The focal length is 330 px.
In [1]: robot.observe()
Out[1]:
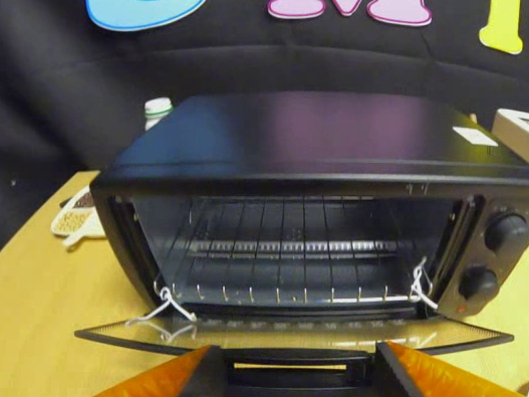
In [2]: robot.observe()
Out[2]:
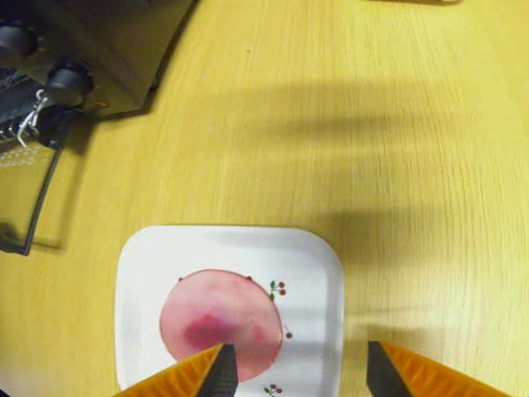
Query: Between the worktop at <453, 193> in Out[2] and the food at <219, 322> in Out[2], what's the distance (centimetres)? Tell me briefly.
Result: 16.8 cm or so.
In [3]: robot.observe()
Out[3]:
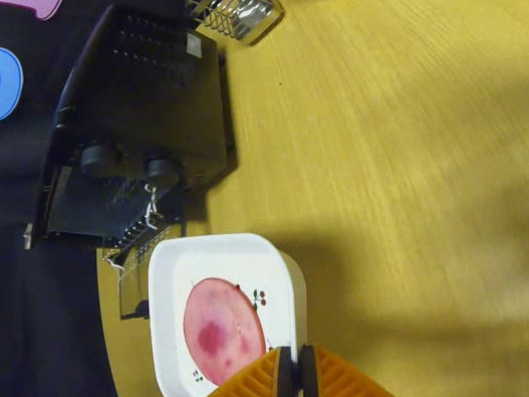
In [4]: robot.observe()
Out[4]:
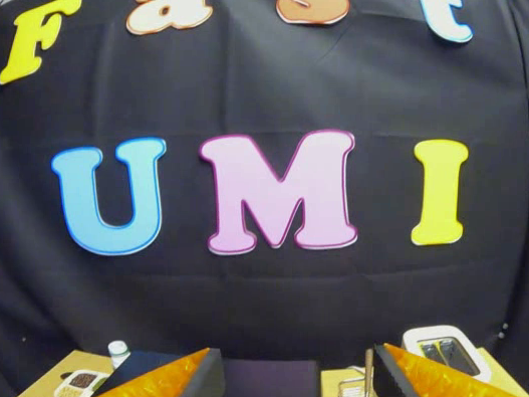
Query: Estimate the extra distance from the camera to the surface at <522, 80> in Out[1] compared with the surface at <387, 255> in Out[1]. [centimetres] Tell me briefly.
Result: 28.7 cm more distance.
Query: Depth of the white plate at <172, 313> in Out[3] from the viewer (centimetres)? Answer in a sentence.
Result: The depth is 23.5 cm.
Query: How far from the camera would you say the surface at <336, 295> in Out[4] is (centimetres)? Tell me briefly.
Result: 81.1 cm from the camera.
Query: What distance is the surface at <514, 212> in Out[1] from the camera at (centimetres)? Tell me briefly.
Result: Close to 19.8 cm.
